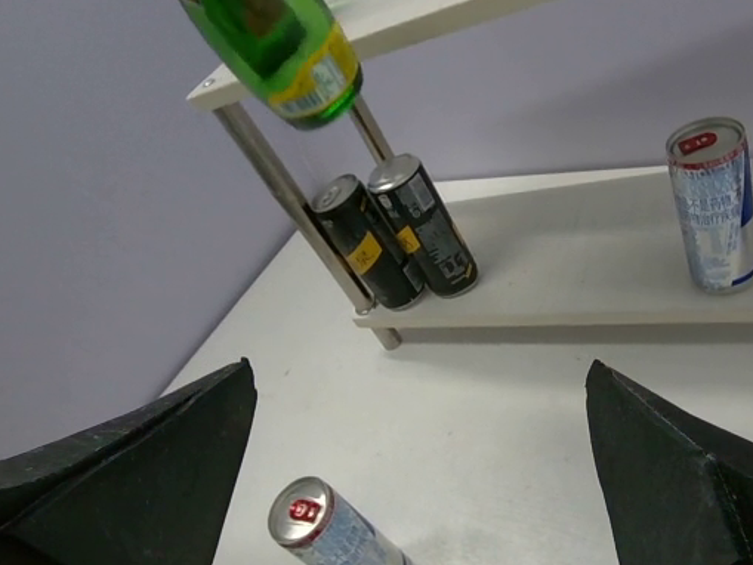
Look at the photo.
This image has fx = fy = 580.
L/R offset to the metal leg at x=237, y=122 from the tips? [mm]
Roughly 172 mm left for the metal leg at x=237, y=122.
How far does the TCP still need to travel forward to reach the level of the bottle? [mm]
Approximately 234 mm.
How much farther forward along the tool axis is the metal leg at x=237, y=122 than the fingertips? [mm]
The metal leg at x=237, y=122: 361 mm.
How far forward until the jaws are level with the silver can at x=312, y=521? [mm]
61 mm or so.
By how much, and which way, is the bottle off to the side of the gripper? [mm]
92 mm left, more or less.
how far sideways is the silver can at x=312, y=521 from the tool tip
[mm]
Roughly 82 mm left.
